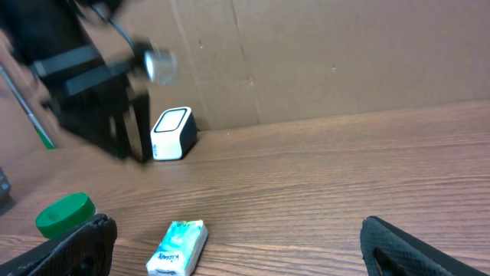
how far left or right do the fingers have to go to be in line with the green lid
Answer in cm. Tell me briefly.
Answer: Roughly 23.1 centimetres left.
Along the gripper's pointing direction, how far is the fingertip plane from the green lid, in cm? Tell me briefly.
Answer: Estimated 18.7 centimetres.
